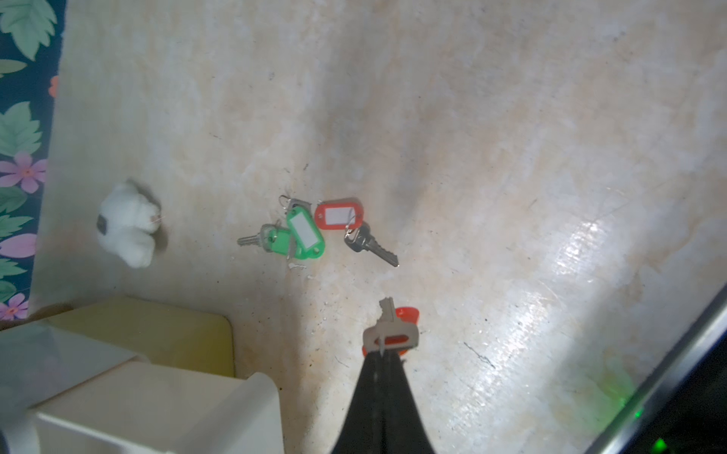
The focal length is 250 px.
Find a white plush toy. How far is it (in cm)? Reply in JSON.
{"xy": [130, 232], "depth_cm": 27.2}
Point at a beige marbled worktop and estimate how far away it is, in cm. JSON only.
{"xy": [511, 157], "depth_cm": 18.1}
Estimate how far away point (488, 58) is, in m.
0.18
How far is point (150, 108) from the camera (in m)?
0.30
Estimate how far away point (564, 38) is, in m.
0.17
